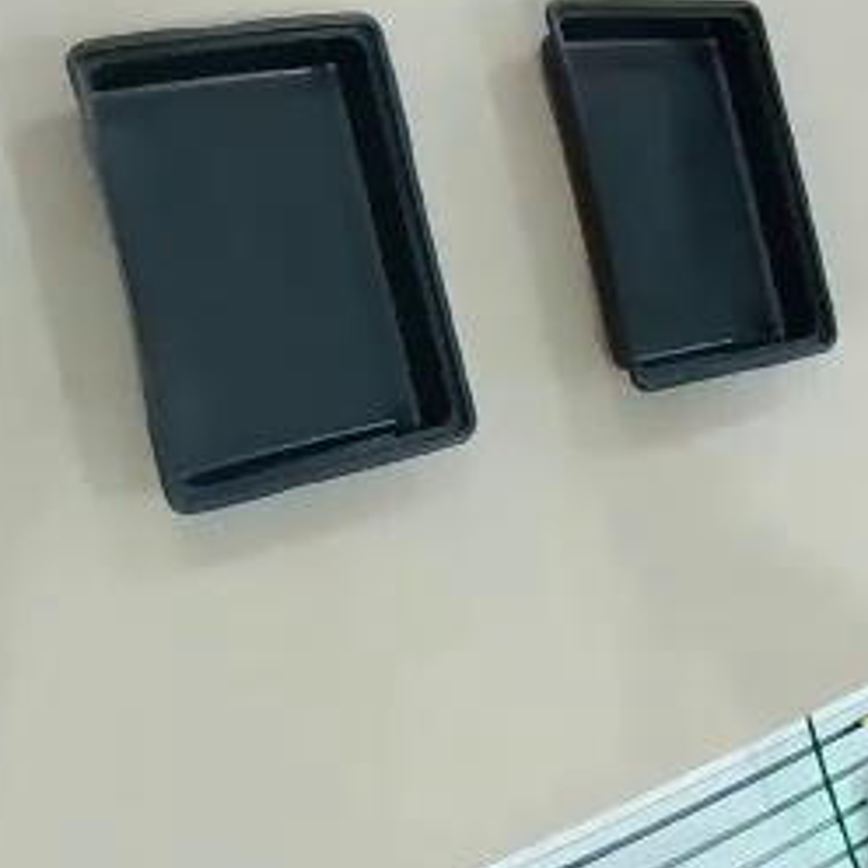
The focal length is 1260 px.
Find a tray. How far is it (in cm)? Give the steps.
Pixel: (250, 145)
Edge pixels: (217, 29), (325, 478)
Apparent span = sqrt((325 - 217)^2 + (478 - 29)^2) = 462 px
Actual span ≈ 19.1 cm
Depth = focal length * actual span / apparent span = 1260 * 19.1 / 462 = 52.1 cm
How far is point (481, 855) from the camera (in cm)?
57.2
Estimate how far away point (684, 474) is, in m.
0.619
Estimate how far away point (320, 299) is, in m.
0.531
